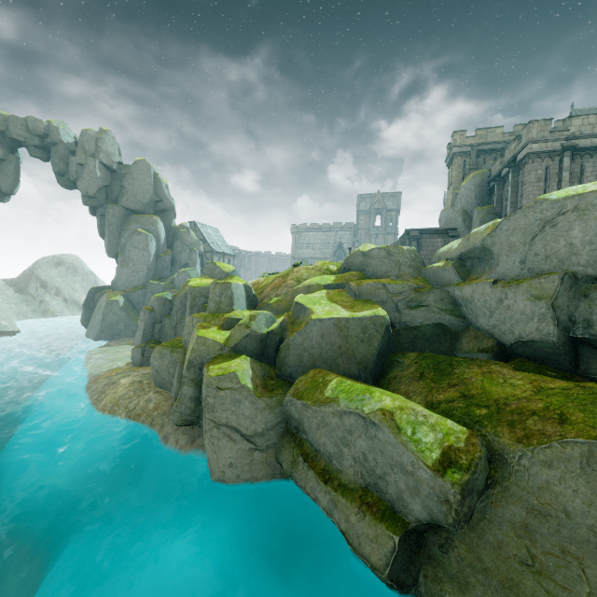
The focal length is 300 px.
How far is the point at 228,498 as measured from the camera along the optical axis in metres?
11.6

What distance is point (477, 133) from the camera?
31.3 m

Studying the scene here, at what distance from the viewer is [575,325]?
9.26 m

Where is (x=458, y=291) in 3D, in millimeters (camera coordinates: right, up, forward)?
(6988, 306, 13039)

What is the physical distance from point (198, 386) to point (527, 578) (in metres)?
12.0

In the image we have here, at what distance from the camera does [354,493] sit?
8273 mm

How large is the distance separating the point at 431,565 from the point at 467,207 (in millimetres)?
28849

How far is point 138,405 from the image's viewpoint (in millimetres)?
16656

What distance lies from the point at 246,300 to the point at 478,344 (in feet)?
41.0

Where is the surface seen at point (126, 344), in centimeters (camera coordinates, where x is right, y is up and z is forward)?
(-1917, -514, 3325)

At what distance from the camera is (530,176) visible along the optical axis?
2009cm

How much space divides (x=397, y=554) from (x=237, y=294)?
44.1 feet

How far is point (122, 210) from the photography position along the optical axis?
139 ft

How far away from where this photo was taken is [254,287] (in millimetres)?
22609

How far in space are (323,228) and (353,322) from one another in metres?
65.3

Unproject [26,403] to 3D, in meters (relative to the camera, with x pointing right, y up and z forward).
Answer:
(-23.43, -9.04, 25.72)

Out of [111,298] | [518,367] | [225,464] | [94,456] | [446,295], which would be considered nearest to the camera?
[518,367]

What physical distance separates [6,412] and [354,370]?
3208 cm

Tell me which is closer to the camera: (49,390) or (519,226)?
(519,226)

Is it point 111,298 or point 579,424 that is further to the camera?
point 111,298

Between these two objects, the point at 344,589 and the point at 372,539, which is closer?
the point at 372,539

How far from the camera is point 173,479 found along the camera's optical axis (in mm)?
12344

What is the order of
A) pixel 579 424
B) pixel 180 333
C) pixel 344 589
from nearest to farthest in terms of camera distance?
pixel 579 424
pixel 344 589
pixel 180 333
